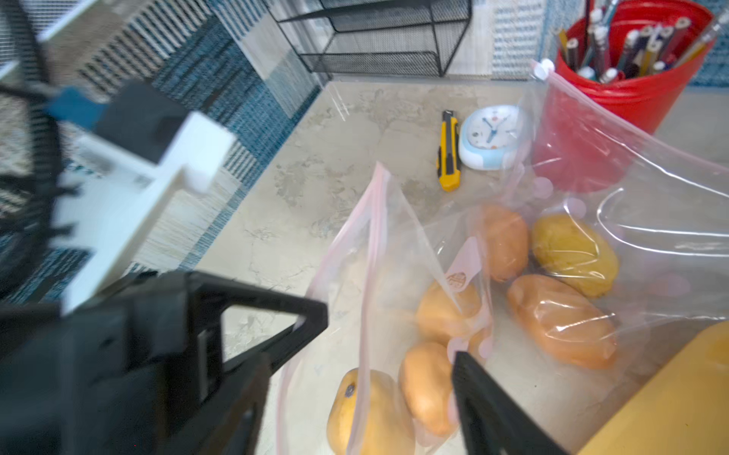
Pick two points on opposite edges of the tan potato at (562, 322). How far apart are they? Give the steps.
Real span ≈ 5.7 cm
Opposite edges: (541, 348), (584, 297)
Span in the image = √((584 − 541)² + (348 − 297)²) = 67 px
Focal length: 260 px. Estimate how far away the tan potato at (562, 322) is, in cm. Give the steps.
Depth = focal length × real span / span in the image = 260 × 5.7 / 67 = 22.1 cm
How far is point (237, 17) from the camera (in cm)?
53.4
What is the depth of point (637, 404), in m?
0.187
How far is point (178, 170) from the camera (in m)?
0.112
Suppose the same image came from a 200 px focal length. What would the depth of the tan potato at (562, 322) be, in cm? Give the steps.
Depth = focal length × real span / span in the image = 200 × 5.7 / 67 = 17.0 cm
